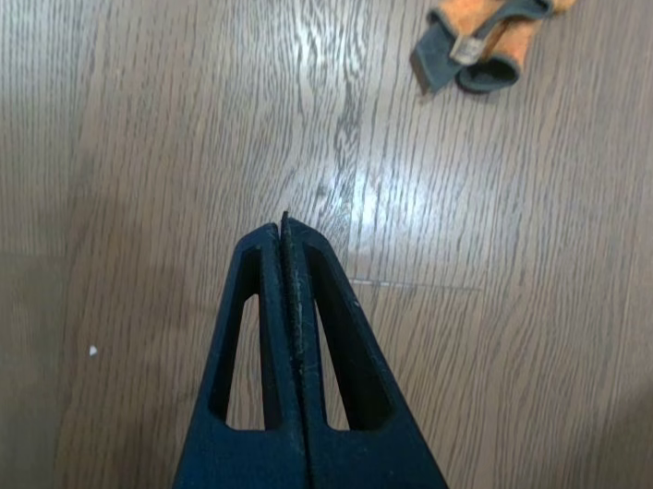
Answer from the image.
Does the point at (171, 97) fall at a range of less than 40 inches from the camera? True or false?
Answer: True
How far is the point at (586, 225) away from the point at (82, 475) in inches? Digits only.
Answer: 20.1
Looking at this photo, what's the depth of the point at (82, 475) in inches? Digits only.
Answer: 19.9
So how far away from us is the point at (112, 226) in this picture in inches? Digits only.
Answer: 19.7
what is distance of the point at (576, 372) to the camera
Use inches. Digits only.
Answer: 22.3
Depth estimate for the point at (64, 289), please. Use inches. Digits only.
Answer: 19.6
